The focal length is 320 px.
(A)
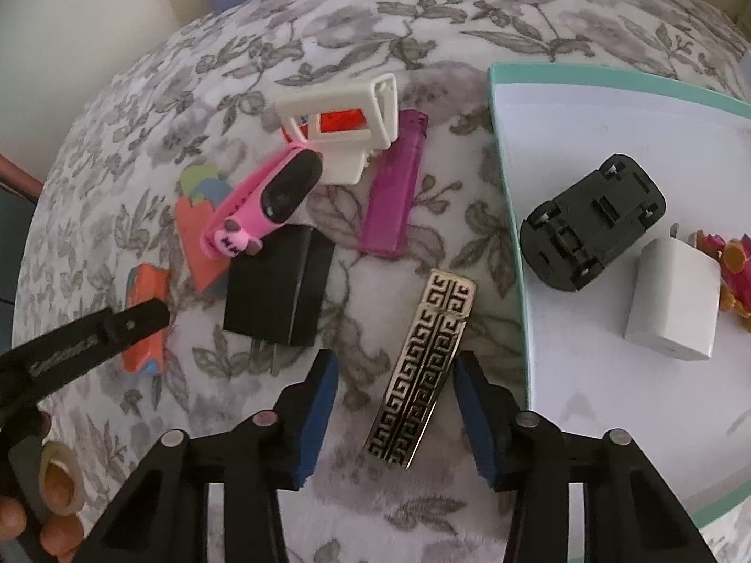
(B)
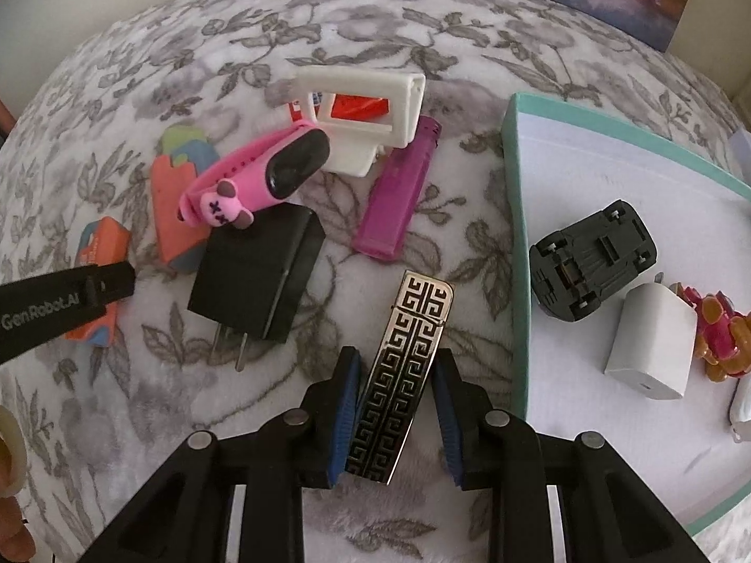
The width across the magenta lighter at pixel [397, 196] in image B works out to 2.1 cm.
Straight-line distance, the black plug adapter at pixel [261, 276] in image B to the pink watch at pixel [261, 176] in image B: 3.5 cm.
